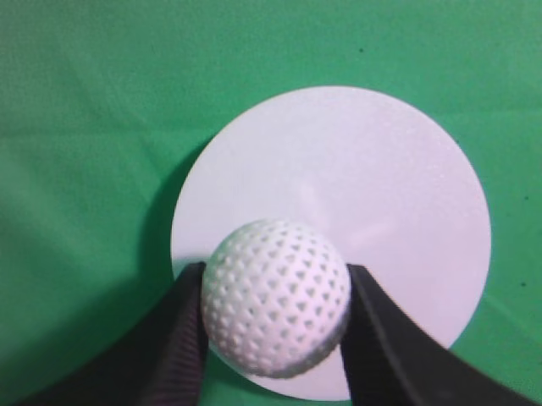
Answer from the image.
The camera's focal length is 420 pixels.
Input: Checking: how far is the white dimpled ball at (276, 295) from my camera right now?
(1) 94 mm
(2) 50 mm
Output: (1) 94 mm
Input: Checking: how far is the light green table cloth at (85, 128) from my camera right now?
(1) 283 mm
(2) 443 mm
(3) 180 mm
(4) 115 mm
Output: (3) 180 mm
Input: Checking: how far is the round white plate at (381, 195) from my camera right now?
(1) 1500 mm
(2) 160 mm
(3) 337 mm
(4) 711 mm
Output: (2) 160 mm
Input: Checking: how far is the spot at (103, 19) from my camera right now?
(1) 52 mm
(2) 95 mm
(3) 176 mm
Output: (3) 176 mm
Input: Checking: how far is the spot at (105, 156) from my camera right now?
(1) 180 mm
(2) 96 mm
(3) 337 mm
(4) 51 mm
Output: (1) 180 mm
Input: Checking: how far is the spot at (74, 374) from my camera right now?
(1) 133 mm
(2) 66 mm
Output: (2) 66 mm
